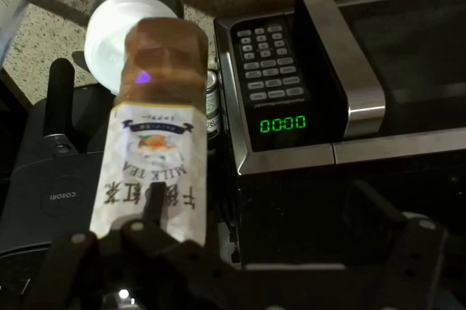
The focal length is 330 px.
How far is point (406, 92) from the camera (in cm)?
32.6
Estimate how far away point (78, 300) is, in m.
0.085
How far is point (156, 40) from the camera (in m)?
0.206
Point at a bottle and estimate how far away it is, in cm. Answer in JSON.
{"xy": [156, 144], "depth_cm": 17.0}
